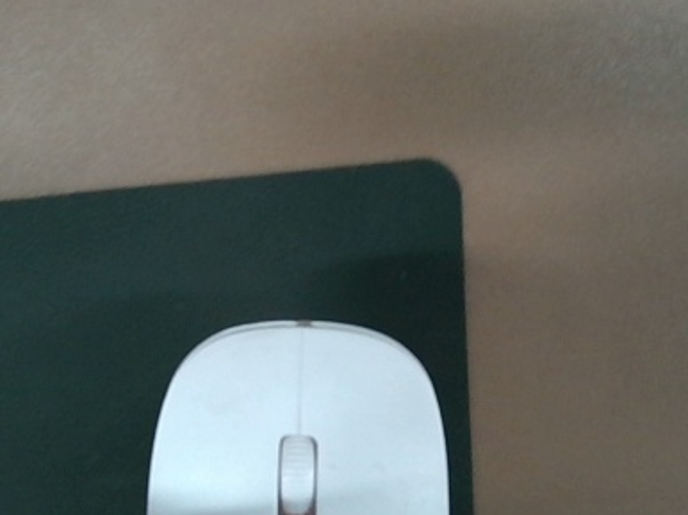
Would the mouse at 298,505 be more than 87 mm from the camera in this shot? yes
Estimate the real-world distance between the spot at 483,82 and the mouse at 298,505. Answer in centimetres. roughly 12.5 cm
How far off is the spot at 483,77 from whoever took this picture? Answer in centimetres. Around 19.3 cm.
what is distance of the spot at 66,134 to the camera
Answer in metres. I'd estimate 0.194 m.
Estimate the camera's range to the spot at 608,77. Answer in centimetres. Approximately 19.3 cm.
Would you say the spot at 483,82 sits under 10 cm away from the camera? no
